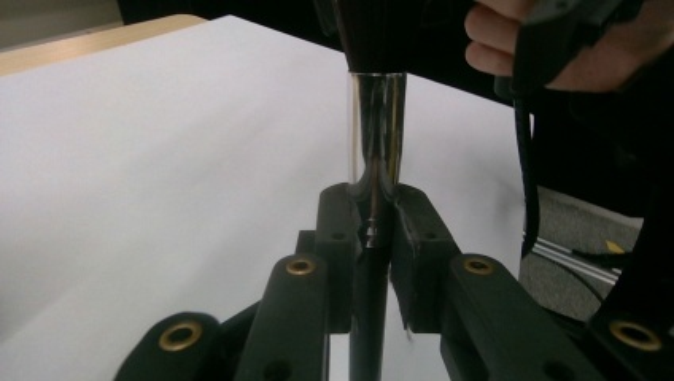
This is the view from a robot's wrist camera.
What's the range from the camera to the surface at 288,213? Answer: approx. 0.259 m
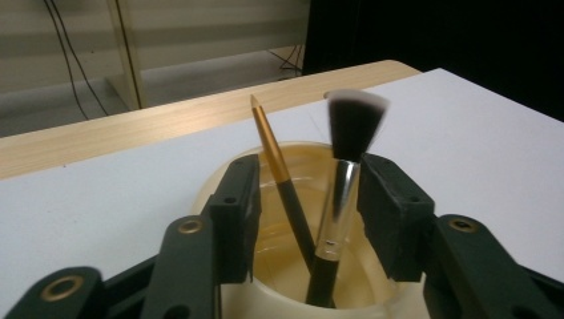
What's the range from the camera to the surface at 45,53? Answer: approx. 1.030 m
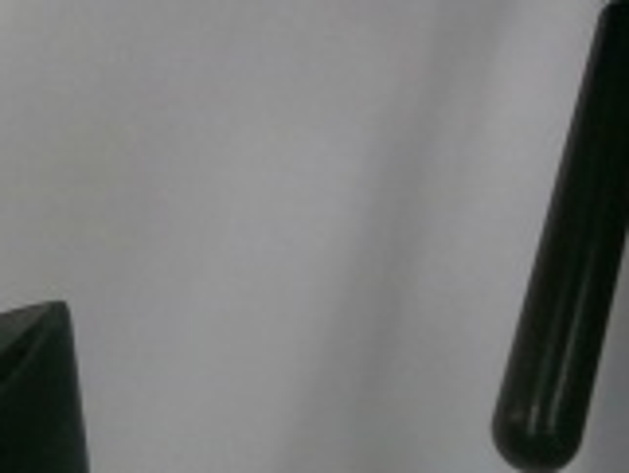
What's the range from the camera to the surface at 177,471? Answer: approx. 0.180 m
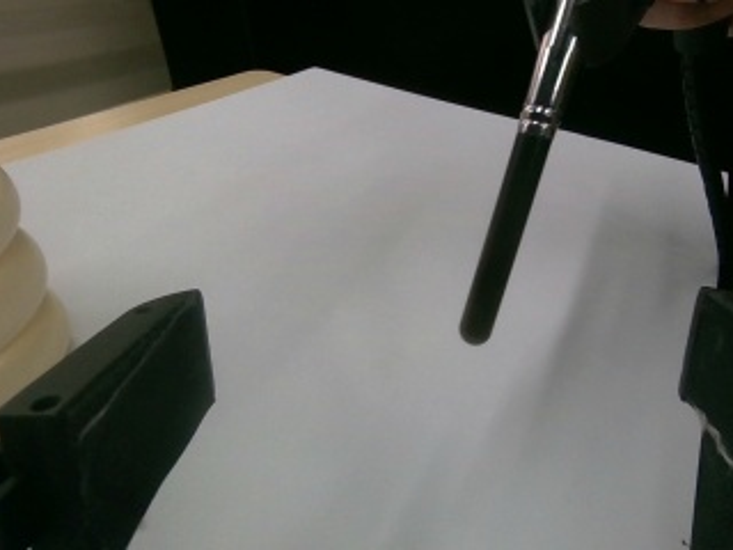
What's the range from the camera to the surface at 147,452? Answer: approx. 0.073 m
